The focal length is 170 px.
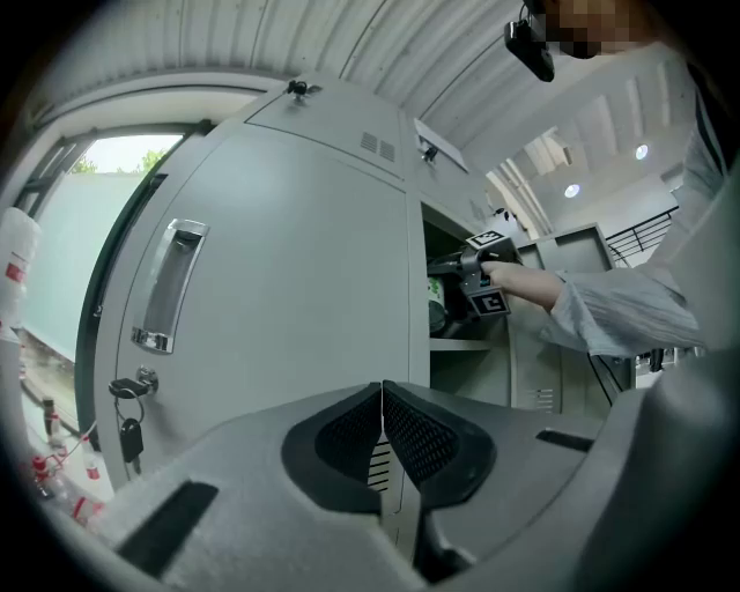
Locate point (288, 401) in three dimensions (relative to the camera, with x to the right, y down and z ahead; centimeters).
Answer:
(-6.5, 7.9, 11.1)

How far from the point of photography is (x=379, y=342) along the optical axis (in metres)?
0.16

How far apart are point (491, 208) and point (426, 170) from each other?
30.8 cm

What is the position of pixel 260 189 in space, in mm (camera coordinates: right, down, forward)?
(-114, -107, 139)

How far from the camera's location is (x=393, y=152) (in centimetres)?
27.2

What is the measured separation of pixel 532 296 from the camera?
0.21 meters

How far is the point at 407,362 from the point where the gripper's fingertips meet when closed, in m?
0.07

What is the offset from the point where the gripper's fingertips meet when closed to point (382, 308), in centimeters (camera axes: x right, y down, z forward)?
(-0.1, -4.1, 6.2)

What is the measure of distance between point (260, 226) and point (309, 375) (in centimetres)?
13.4

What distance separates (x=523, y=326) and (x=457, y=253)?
0.21m

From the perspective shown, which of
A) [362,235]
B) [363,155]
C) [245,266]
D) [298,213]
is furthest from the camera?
[363,155]

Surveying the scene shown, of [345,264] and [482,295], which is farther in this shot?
[482,295]

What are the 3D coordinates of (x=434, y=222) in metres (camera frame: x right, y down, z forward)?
(0.107, -0.134, 0.296)

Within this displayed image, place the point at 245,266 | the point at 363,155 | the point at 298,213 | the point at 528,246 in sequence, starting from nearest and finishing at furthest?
the point at 245,266 < the point at 298,213 < the point at 363,155 < the point at 528,246

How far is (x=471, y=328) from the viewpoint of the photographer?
1.353 feet

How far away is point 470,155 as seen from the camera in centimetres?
121.7

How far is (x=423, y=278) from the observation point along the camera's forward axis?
0.21m

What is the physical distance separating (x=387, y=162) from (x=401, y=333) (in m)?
0.27

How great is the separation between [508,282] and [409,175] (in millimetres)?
244

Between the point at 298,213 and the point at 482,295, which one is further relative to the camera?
the point at 482,295

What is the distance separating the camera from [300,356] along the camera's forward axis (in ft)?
0.41

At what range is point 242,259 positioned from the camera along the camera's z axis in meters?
0.12

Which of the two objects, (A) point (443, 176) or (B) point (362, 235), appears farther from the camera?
(A) point (443, 176)

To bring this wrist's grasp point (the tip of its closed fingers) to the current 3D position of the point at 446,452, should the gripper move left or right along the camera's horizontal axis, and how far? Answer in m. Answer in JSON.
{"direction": "right", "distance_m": 0.020}

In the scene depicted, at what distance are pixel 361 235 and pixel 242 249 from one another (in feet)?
0.38

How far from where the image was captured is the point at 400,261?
0.20 metres

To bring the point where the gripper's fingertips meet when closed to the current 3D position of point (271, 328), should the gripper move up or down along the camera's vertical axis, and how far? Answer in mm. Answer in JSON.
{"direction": "up", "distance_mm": 28}
